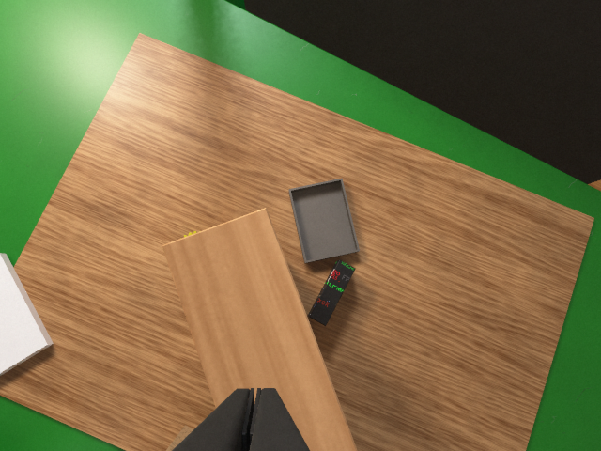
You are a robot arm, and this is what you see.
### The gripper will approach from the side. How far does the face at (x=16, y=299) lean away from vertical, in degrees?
Approx. 89°

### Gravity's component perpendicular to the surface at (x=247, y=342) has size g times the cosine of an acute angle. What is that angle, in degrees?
Approx. 0°

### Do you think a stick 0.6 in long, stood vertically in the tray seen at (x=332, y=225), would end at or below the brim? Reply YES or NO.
NO

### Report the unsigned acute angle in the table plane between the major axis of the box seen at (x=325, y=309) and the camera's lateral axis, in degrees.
Approx. 61°

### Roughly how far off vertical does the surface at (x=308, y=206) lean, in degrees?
Approx. 90°

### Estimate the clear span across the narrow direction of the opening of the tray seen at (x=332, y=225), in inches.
Approx. 2.0 in

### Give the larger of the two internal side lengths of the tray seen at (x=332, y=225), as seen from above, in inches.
Approx. 2.8 in

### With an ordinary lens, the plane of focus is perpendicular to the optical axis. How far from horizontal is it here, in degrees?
Approx. 9°

